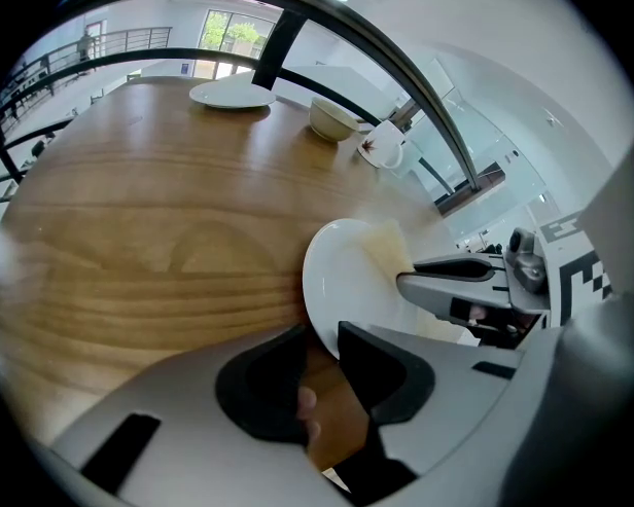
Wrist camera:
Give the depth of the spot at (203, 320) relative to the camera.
8.1 centimetres.
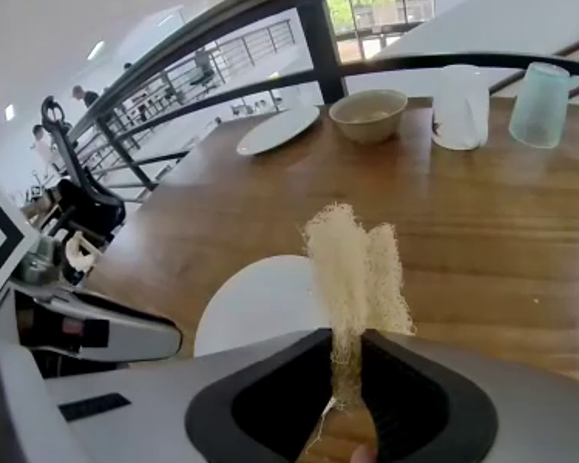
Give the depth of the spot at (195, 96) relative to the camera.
379.1 centimetres.
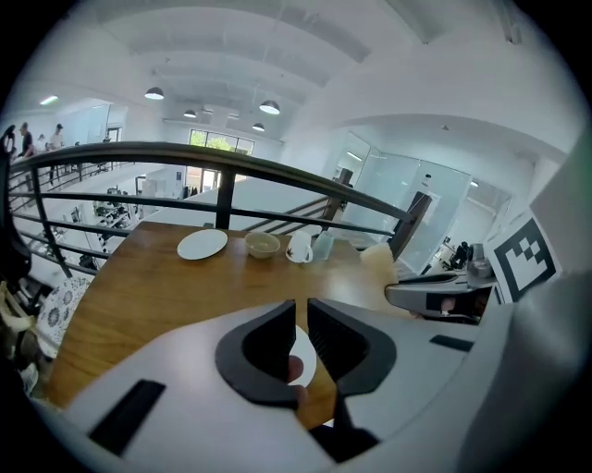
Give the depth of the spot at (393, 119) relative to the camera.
133.6 centimetres.
